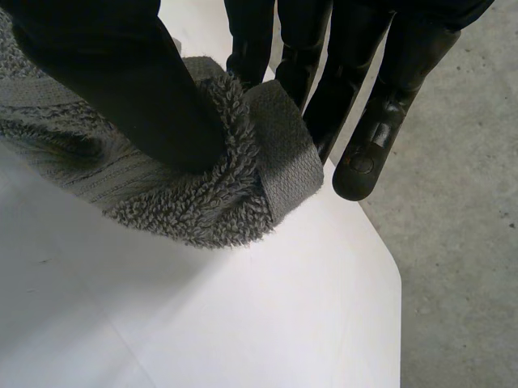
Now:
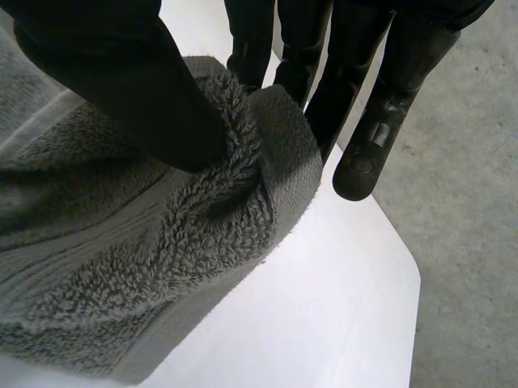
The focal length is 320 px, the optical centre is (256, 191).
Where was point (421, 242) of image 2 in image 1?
[401, 243]
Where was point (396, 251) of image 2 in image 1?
[378, 252]
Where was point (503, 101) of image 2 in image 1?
[483, 101]
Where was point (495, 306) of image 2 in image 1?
[472, 306]
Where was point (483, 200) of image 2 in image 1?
[462, 200]
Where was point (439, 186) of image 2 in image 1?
[420, 185]
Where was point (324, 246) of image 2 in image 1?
[313, 245]
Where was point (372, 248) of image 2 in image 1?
[358, 248]
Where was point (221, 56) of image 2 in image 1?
[202, 40]
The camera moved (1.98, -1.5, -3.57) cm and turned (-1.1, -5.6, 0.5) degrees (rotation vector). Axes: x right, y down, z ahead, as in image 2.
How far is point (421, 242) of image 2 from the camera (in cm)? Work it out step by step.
Match in image 1: (401, 243)
Lens distortion: small
Corrected for the turn = (401, 243) rotated by (1.1, 5.6, -0.5) degrees = (441, 238)
Parallax in x = 441 − 421 = 20 px
Pixels from centre = 441 − 256 = 185 px
Depth = (focal length × move right − pixels from centre × move ahead) / parallax = (320 × 1.98 − 185 × (-3.57)) / 20 = (633.6 − (-660.45)) / 20 = 1294.05 / 20 = 64.7 cm
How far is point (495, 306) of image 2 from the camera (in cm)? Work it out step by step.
Match in image 1: (472, 306)
Lens distortion: small
Corrected for the turn = (472, 306) rotated by (1.1, 5.6, -0.5) degrees = (520, 305)
Parallax in x = 520 − 495 = 25 px
Pixels from centre = 520 − 256 = 264 px
Depth = (focal length × move right − pixels from centre × move ahead) / parallax = (320 × 1.98 − 264 × (-3.57)) / 25 = (633.6 − (-942.48)) / 25 = 1576.08 / 25 = 63.0 cm
